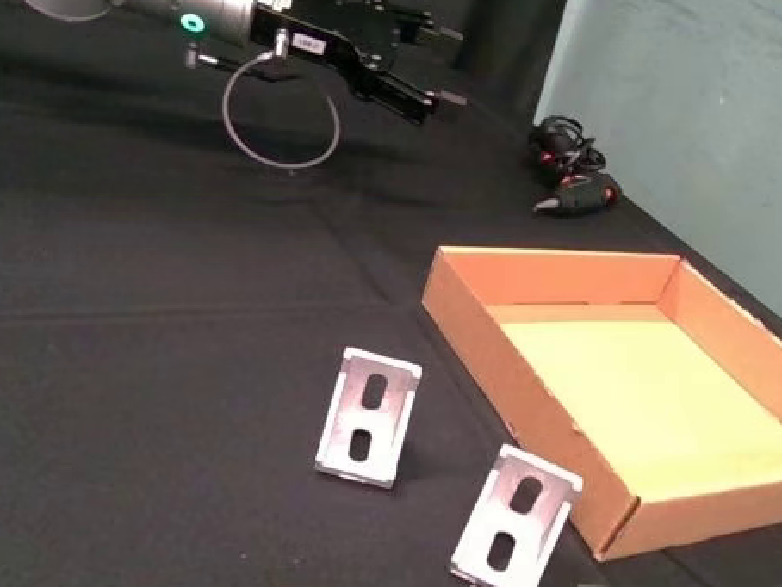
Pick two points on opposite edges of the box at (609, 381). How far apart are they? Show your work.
Physical size ≈ 23.0 cm
Edges: (448, 247), (777, 522)
Size in the image = sqrt((777 - 448)^2 + (522 - 247)^2) = 429 px
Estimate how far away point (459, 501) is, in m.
0.303
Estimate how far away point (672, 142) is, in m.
0.978
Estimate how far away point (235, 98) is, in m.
0.620
